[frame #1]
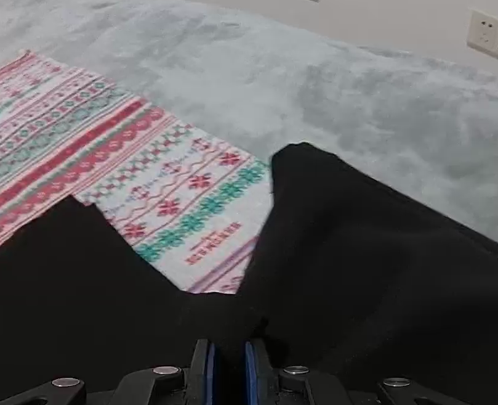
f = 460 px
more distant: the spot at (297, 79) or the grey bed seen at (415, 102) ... spot at (297, 79)
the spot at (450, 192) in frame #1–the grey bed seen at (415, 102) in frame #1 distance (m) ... 0.090
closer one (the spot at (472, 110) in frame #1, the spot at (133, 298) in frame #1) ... spot at (133, 298) in frame #1
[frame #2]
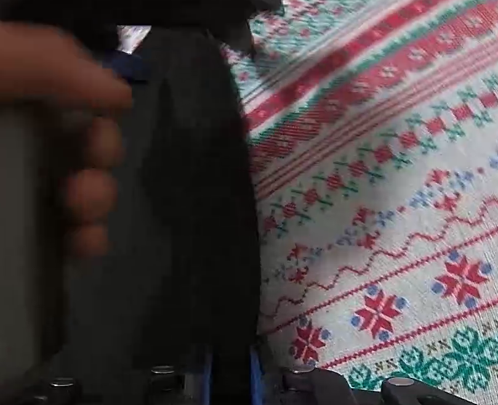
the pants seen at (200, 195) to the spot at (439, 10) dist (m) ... 0.132
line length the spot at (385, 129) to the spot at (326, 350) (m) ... 0.082
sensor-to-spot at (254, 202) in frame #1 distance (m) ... 0.280
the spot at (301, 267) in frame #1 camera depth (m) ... 0.182
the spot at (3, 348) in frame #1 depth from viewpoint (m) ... 0.210
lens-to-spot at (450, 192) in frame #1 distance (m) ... 0.259
